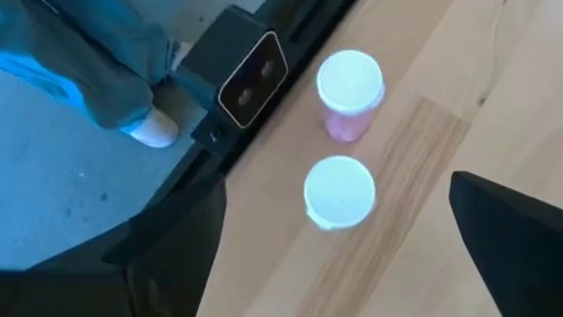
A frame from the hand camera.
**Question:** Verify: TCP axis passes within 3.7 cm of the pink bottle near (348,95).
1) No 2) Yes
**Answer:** 2

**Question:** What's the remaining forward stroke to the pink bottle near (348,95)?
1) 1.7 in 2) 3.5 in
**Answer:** 1

